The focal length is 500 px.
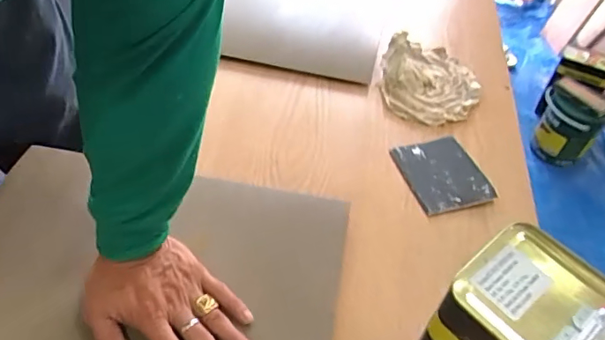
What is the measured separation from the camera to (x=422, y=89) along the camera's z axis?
779 mm

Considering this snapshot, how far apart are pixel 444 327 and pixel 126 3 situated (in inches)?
11.26

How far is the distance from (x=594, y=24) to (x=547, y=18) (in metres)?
0.26

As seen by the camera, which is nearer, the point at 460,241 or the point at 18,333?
the point at 18,333

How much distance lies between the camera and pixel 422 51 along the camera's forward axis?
0.86 m

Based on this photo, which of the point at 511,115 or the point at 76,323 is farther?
the point at 511,115

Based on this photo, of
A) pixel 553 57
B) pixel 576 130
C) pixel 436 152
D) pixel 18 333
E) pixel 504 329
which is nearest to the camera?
pixel 504 329

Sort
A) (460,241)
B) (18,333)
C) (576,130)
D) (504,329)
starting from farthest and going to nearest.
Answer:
(576,130)
(460,241)
(18,333)
(504,329)

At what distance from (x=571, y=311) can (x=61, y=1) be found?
0.66 metres

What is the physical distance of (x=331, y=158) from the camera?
698mm

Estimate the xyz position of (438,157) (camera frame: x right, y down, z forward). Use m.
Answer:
(0.189, -0.018, 0.695)

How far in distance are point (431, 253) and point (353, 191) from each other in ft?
0.42

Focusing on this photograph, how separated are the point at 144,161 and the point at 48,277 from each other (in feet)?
0.72

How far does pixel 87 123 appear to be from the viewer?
1.323 ft

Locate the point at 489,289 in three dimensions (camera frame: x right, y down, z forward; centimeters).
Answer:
(11.4, 7.3, 30.6)

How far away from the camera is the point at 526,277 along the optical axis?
307 mm

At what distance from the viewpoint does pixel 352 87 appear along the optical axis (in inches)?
31.72

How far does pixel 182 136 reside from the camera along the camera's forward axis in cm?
40.3

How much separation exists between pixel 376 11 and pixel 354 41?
13.2 centimetres

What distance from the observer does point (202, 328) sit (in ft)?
1.57

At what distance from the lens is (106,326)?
1.547 feet

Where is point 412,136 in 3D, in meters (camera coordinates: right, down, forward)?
(0.160, -0.049, 0.730)

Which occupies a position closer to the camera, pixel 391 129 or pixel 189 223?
pixel 189 223
